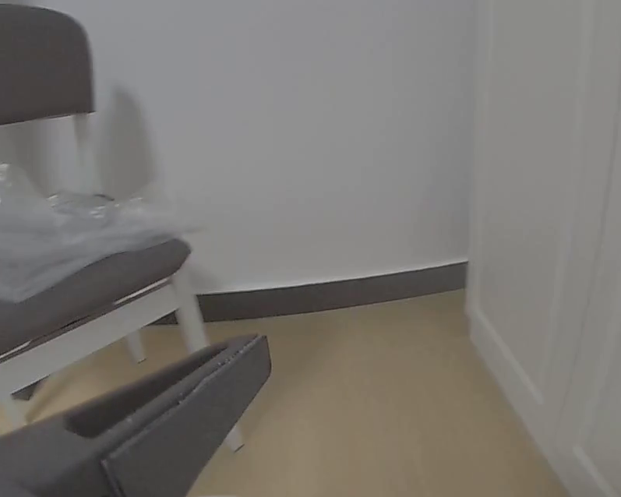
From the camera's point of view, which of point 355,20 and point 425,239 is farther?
point 425,239

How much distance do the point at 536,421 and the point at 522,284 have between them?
0.898 feet

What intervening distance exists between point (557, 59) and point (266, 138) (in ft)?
2.178

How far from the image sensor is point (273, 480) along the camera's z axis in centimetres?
73.7

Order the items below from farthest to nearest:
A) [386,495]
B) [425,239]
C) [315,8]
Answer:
1. [425,239]
2. [315,8]
3. [386,495]

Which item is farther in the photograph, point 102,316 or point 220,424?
point 102,316

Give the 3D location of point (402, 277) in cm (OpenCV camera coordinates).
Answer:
(25.0, 8.6, 112.3)

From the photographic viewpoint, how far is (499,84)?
0.584 metres

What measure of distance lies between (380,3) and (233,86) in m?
0.378

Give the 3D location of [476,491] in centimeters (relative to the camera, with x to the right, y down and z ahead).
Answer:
(25.1, 44.0, 64.1)

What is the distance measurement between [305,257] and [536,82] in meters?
0.734

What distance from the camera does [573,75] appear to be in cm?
38.4

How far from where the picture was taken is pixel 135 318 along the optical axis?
0.583 meters

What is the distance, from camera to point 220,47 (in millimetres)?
826

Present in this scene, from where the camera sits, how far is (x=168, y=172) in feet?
3.149

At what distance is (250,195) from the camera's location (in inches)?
39.00

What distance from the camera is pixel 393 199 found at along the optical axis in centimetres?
100.8

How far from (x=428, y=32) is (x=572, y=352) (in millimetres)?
732

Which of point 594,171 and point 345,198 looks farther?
point 345,198

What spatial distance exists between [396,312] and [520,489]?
1.879 ft

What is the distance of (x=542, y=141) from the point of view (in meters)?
0.483

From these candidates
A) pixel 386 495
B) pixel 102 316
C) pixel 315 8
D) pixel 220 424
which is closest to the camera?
pixel 220 424

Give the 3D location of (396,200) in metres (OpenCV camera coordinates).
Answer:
(0.214, -0.117, 1.010)
